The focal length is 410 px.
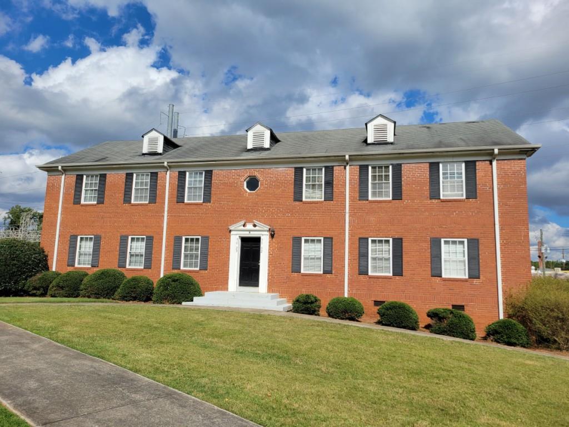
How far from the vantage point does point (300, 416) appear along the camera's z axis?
15.9 feet

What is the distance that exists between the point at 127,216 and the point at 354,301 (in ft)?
34.9

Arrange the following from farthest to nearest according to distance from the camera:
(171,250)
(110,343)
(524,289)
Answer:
(171,250) → (524,289) → (110,343)

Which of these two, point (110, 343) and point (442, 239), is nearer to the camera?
point (110, 343)

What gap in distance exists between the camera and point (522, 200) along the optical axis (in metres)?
14.0

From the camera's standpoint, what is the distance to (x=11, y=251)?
17328 mm

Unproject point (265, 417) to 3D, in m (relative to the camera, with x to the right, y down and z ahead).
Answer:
(-0.22, 2.36, 4.70)

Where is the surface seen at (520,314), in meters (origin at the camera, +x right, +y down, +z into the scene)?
(7.50, 3.21, 12.92)

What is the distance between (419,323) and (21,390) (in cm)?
1171

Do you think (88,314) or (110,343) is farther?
(88,314)

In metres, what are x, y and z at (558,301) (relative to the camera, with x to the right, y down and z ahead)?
(7.83, 2.51, 11.61)

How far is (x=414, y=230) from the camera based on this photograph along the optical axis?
1492 centimetres

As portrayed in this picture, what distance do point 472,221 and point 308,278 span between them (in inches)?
248

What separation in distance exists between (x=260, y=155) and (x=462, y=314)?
9733mm

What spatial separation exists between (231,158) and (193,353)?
10.8 metres

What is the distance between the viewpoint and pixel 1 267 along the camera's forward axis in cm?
1703

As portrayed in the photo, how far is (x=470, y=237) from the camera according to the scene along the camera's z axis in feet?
47.1

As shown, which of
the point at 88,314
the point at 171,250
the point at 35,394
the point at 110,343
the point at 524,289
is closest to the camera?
the point at 35,394

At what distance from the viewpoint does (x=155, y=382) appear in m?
5.64

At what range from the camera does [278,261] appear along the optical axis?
52.9 feet

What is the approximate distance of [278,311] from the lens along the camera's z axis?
14195mm

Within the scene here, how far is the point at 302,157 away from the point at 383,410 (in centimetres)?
1198

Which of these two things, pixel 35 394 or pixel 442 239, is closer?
pixel 35 394
